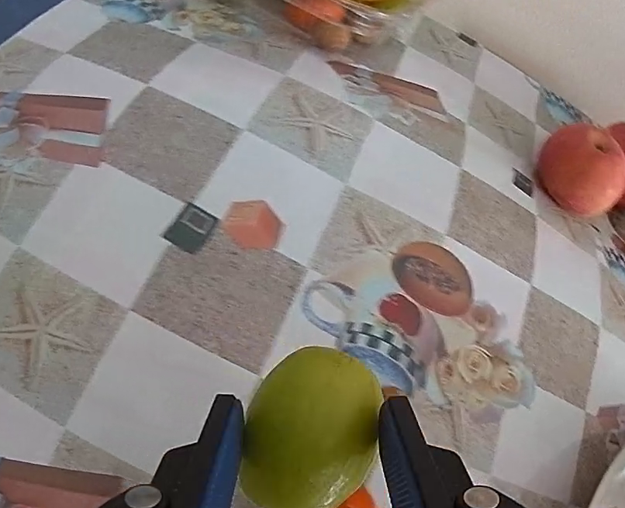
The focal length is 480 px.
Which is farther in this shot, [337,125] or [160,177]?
[337,125]

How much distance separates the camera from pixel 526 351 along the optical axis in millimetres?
262

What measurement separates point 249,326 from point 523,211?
0.212 meters

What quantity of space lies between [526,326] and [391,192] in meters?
0.117

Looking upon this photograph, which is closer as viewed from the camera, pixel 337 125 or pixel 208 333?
pixel 208 333

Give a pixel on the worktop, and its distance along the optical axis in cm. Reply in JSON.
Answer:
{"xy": [112, 218], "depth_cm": 22.1}

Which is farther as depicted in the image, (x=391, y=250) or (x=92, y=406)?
(x=391, y=250)

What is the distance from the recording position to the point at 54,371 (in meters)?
0.181

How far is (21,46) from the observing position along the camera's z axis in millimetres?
253

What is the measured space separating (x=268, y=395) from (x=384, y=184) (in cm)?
19.1

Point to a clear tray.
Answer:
(375, 16)

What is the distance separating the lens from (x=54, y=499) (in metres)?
0.155

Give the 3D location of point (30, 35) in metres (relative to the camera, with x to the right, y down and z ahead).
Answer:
(-0.191, -0.153, 0.260)

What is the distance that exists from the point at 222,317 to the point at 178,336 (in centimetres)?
2.2

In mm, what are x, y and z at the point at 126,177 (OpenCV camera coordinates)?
(-96, -40, 233)

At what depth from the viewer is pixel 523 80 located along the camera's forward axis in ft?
1.344

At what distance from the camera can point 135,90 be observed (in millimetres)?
261

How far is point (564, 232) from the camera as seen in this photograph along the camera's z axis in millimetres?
322

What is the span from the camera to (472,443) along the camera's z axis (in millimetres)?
226
